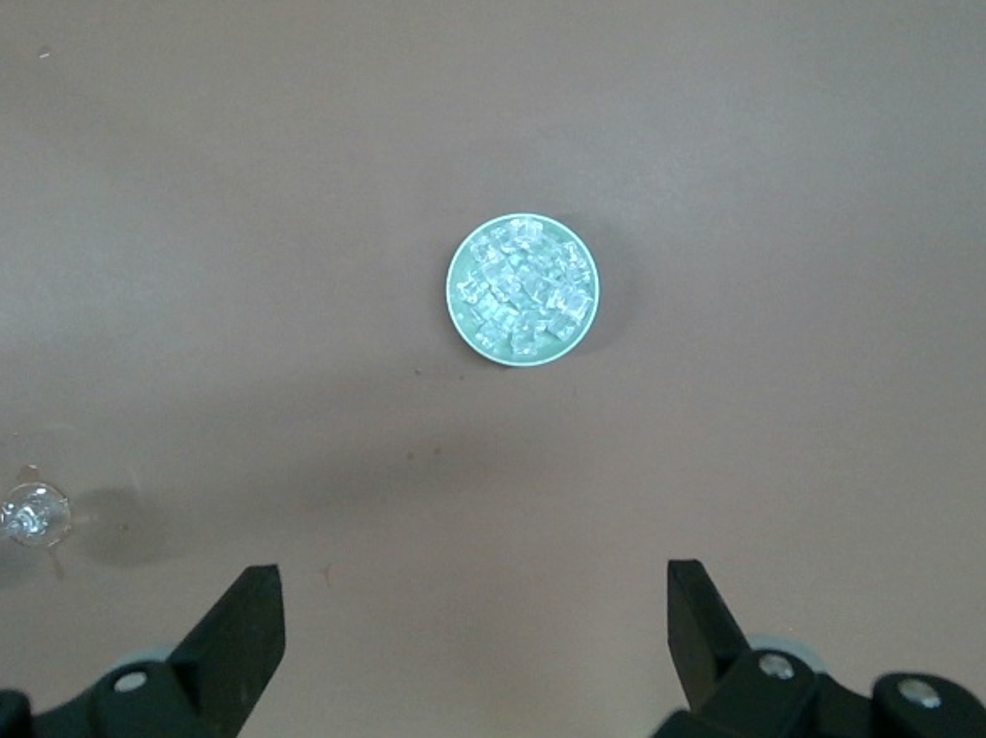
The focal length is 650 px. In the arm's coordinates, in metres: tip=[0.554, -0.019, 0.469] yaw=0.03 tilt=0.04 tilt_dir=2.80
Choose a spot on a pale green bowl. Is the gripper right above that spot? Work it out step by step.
Pale green bowl: pixel (551, 351)
Where the gripper would land: (522, 355)
Offset right in the image ≈ 0.027 m
Offset up in the image ≈ 0.004 m
Image right, in the arm's axes = (cos(yaw), sin(yaw)) = (cos(0.03), sin(0.03)) = (1.000, 0.030)
Image up, in the arm's axes = (-sin(yaw), cos(yaw)) = (-0.030, 1.000)
Move = offset right · image right + offset up · image up = 0.027 · (1.000, 0.030) + 0.004 · (-0.030, 1.000) = (0.027, 0.005) m
Goal = tip + move = (0.554, -0.019) + (0.027, 0.005) = (0.581, -0.014) m
Length of the move = √(0.027² + 0.005²) = 0.027 m
Lined up (within 0.02 m)? 0.027 ≥ 0.02, so no
